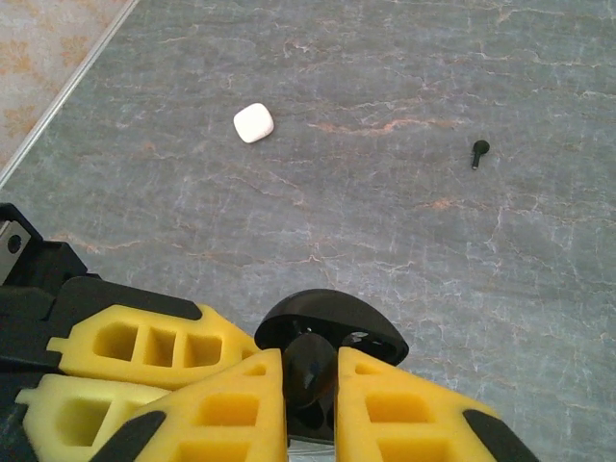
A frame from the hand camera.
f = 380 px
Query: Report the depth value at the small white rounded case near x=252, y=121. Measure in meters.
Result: About 0.459 meters from the camera.
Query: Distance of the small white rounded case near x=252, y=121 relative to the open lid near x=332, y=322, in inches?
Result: I get 15.4 inches.
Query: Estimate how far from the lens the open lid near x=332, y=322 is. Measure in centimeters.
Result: Somewhere near 10.8 centimeters.
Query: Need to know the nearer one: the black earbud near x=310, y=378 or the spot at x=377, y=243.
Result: The nearer one is the black earbud near x=310, y=378.
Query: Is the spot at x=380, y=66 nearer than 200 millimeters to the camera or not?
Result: no
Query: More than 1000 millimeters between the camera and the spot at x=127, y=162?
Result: no
